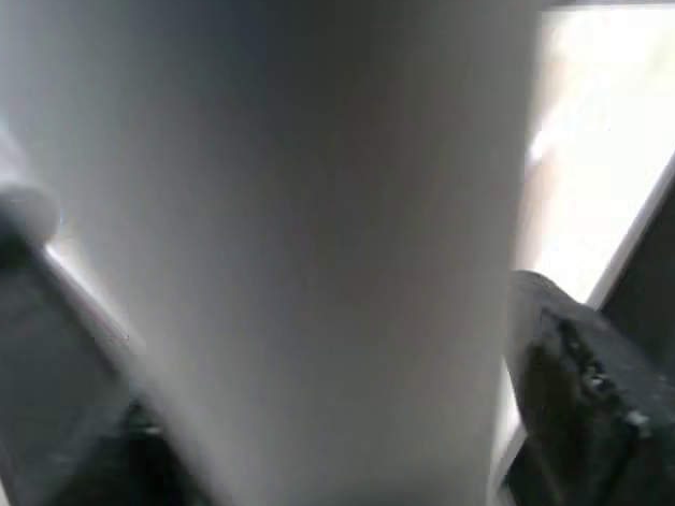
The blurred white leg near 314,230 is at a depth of 4.9 centimeters.
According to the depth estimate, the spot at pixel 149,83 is 5.3 centimeters from the camera.
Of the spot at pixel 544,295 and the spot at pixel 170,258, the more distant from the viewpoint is the spot at pixel 544,295.
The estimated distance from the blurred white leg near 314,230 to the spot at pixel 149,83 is 2.8 centimeters.
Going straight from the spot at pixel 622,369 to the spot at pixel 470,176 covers 3.5 centimeters.
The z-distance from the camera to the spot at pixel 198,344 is 5.3 centimeters.
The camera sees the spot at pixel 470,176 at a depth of 6.4 centimeters.
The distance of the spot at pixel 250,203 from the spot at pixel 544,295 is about 5.6 centimeters.
